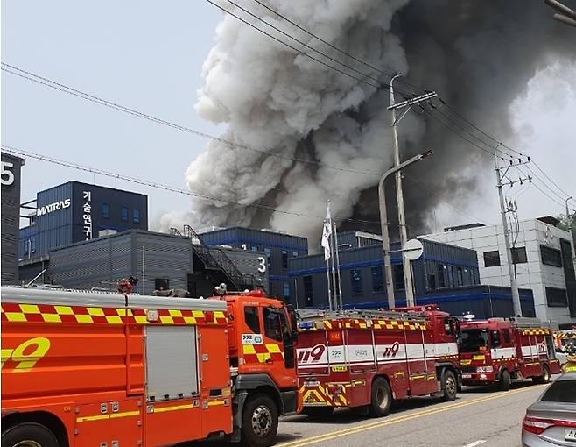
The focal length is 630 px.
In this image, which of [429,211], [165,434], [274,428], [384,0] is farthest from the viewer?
[429,211]

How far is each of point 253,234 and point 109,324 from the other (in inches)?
1797

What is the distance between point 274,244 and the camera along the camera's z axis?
5594 centimetres

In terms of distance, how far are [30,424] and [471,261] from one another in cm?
5476

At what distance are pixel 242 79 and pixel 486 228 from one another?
29127 millimetres

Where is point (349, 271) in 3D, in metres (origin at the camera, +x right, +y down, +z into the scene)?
(5.15, 3.98, 52.38)

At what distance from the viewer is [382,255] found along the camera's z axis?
4962cm

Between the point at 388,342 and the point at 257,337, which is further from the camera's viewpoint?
the point at 388,342

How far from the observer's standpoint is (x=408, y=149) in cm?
6366

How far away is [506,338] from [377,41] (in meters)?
44.9

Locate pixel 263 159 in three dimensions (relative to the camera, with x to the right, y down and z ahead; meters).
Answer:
(-2.78, -7.06, 69.81)

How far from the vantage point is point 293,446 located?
33.8ft

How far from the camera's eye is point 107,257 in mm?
33812

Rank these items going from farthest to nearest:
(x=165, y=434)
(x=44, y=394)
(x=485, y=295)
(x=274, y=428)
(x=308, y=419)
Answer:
(x=485, y=295) > (x=308, y=419) > (x=274, y=428) > (x=165, y=434) > (x=44, y=394)

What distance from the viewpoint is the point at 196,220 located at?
2953 inches

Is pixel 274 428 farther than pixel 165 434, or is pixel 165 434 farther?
pixel 274 428

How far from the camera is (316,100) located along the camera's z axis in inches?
2475

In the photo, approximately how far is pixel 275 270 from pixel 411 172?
19449 millimetres

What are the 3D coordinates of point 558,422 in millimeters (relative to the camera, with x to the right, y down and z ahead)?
(2882, 2109, 6672)

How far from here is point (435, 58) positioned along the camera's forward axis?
213 ft

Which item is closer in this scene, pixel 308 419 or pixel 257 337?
pixel 257 337

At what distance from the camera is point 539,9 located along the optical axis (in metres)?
53.2

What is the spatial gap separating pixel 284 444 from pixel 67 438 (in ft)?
13.9
